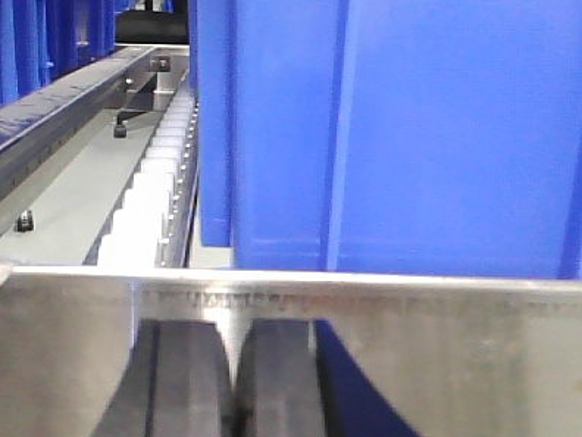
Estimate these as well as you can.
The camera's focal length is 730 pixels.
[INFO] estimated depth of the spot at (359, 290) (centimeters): 21.4
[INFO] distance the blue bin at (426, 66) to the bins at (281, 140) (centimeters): 4.3
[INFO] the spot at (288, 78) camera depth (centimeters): 19.6
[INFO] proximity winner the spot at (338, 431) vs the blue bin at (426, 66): spot at (338, 431)
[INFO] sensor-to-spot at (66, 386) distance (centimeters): 20.2
